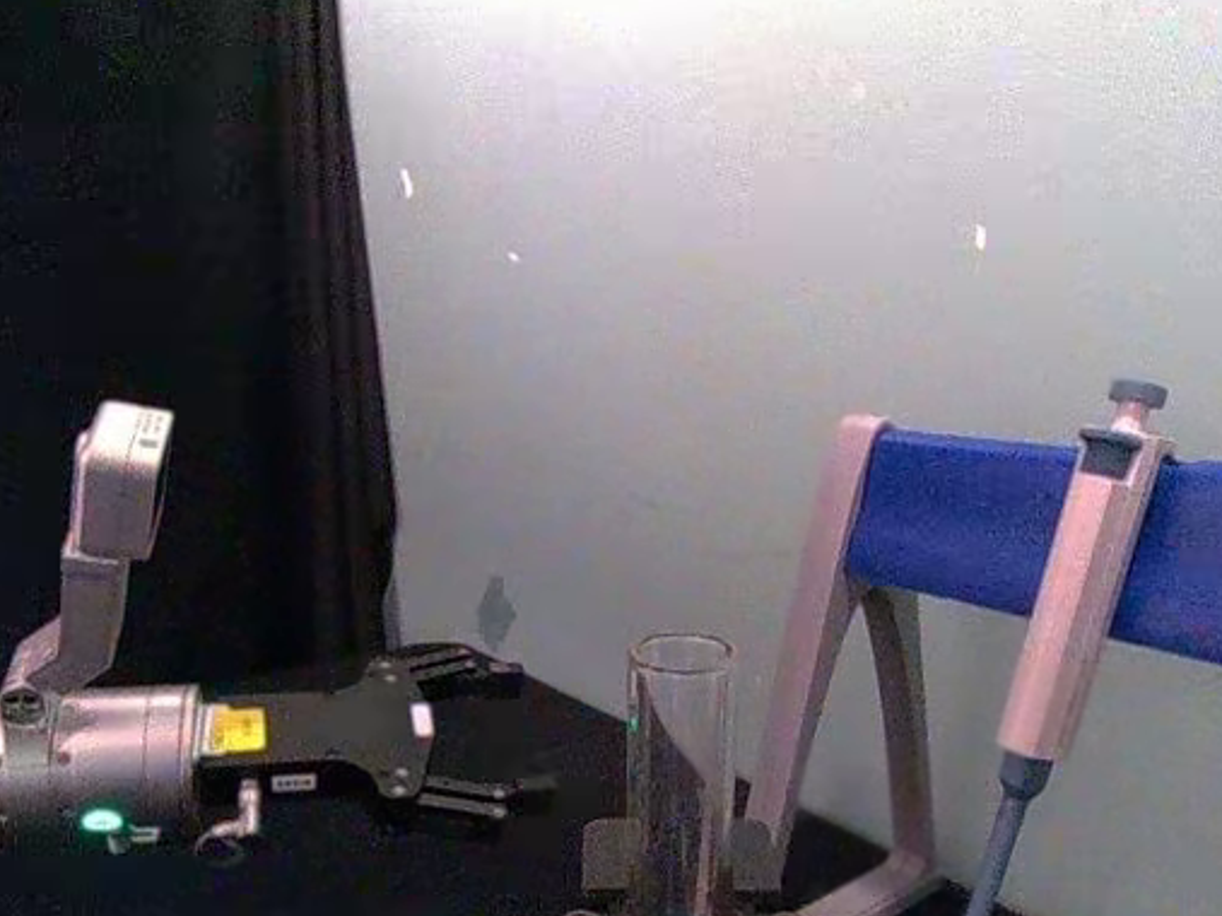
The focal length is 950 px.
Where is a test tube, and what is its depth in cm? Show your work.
Pixel: (678, 673)
Edge pixels: (635, 837), (726, 837)
Size in the image = 726 - 635 = 91 px
Real size: about 1.4 cm
Distance from the camera = focal length * real size / size in the image = 950 * 1.4 / 91 = 14.6 cm
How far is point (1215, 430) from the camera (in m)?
0.418
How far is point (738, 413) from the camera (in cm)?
64.1
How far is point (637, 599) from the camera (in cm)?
75.3
